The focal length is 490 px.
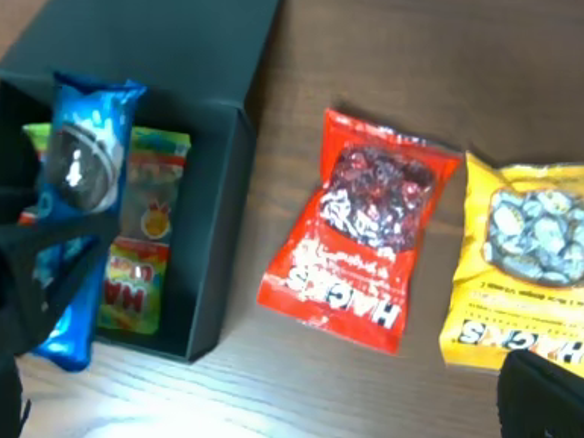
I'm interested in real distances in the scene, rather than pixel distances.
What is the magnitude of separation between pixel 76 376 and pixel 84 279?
0.620 ft

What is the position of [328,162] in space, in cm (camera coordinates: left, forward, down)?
(-2.7, 38.5, -4.4)

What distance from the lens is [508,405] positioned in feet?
0.305

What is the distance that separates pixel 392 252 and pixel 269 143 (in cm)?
13.8

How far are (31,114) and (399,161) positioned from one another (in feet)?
1.010

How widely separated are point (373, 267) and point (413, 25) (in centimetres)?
21.1

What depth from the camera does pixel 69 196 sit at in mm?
261

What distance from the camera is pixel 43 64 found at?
36.4 centimetres

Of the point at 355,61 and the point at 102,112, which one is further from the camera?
the point at 355,61

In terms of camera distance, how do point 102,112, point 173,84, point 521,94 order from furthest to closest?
1. point 521,94
2. point 173,84
3. point 102,112

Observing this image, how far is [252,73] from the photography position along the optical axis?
0.357 m

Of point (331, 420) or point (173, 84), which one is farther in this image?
point (331, 420)

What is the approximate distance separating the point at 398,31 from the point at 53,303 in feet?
1.134

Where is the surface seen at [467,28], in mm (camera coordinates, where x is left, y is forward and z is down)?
(-147, 421, -160)

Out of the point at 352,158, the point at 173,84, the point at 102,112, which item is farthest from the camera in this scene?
the point at 352,158

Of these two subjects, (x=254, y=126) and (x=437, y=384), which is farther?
(x=254, y=126)

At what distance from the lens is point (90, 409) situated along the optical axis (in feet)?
1.333

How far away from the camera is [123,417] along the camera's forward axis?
404 millimetres

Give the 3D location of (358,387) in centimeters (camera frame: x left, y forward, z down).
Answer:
(-5.2, 39.4, 13.2)

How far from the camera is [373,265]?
1.243ft

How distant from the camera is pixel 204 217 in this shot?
415mm

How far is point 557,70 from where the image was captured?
411 mm

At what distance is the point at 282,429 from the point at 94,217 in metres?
0.235
